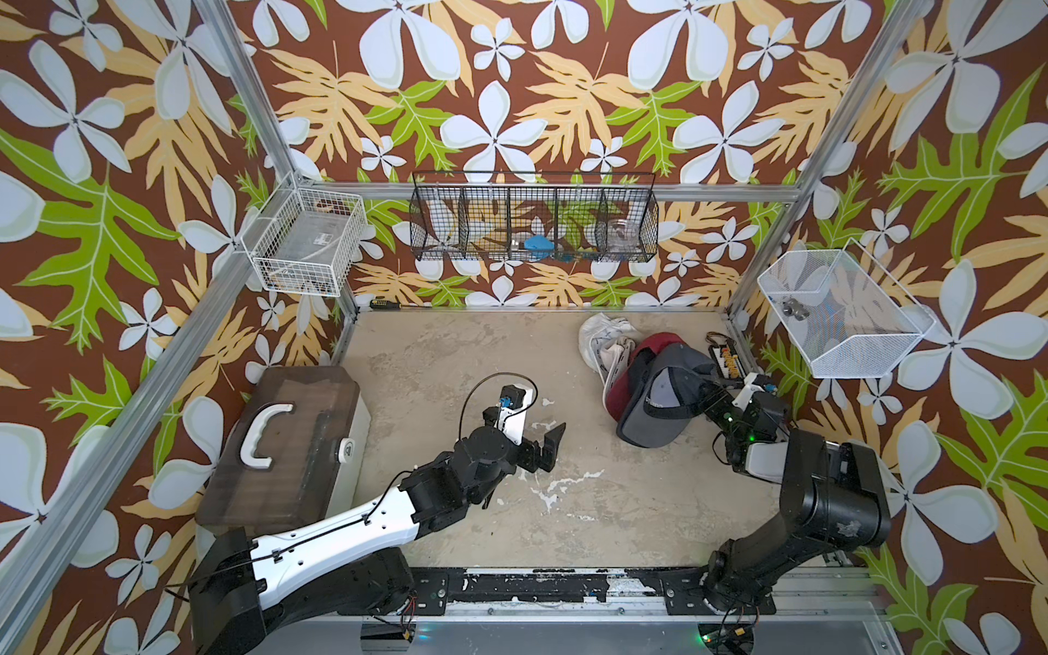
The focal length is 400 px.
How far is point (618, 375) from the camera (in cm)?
95.4
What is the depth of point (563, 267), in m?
1.16
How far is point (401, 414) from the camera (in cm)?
100.0
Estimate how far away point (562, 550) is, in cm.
81.1
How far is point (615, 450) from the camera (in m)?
0.95
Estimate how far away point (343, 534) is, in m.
0.47
